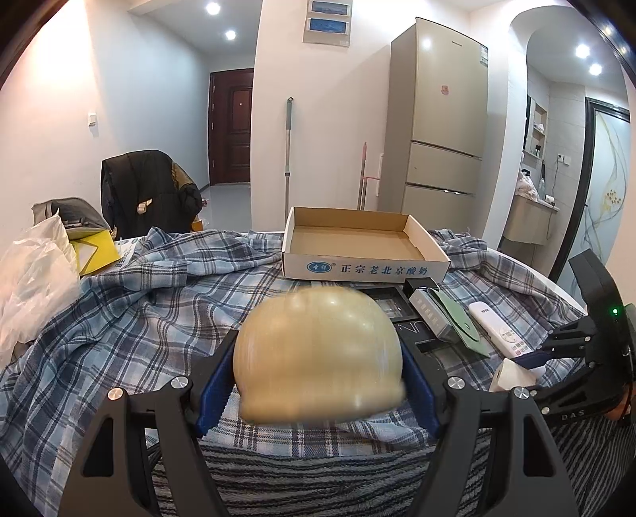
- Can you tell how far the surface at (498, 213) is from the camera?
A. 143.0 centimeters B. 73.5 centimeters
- A. 143.0 centimeters
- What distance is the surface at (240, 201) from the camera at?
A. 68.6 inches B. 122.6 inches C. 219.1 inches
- B. 122.6 inches
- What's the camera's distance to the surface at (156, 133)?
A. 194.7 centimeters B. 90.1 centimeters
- A. 194.7 centimeters
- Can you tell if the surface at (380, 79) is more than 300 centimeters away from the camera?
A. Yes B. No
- B. No
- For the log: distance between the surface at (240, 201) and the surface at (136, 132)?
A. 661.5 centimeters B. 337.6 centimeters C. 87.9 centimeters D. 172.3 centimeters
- D. 172.3 centimeters
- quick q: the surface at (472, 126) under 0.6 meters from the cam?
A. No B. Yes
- A. No
